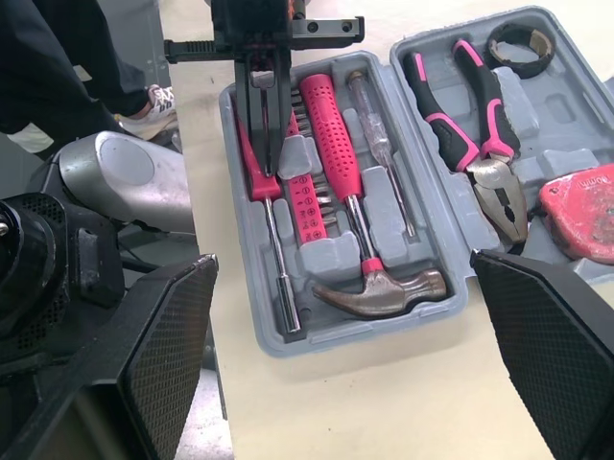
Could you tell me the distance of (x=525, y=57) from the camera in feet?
0.895

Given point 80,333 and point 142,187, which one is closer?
point 80,333

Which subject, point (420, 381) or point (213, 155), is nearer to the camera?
point (420, 381)

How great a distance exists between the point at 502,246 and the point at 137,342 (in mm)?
216

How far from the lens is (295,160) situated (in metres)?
0.252

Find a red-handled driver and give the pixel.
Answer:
[275,249]

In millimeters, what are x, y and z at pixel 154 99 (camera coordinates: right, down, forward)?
(-444, -377, 1077)

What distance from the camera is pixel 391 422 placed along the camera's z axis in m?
0.203

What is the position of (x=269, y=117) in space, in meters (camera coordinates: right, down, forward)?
(-0.024, -0.068, 0.228)

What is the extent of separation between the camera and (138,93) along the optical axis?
1024 millimetres

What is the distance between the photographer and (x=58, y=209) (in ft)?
0.946

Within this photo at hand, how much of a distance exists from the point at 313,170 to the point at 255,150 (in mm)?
40

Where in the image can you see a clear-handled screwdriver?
[375, 120]

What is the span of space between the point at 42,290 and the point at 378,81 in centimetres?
27.4

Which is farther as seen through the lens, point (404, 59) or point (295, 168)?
point (404, 59)

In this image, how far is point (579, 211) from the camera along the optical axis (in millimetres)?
217

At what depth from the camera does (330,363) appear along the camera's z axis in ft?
0.709

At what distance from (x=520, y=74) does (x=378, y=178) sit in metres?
0.133

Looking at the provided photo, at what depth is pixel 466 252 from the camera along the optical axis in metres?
0.218
